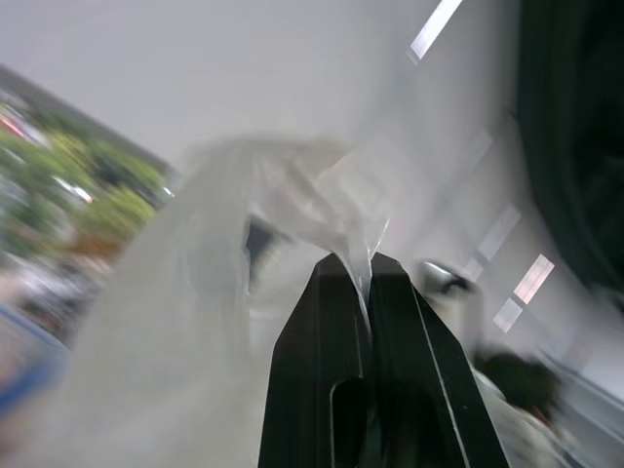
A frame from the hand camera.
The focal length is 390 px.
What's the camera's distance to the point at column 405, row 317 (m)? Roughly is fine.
It's roughly 0.07 m from the lens.

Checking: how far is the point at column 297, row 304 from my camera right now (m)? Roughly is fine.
It's about 0.07 m away.

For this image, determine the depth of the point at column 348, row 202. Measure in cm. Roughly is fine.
The depth is 9 cm.

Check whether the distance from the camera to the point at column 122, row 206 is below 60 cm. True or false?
false

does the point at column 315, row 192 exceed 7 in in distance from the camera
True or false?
false

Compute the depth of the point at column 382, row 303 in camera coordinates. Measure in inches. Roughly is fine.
Looks like 3 in.

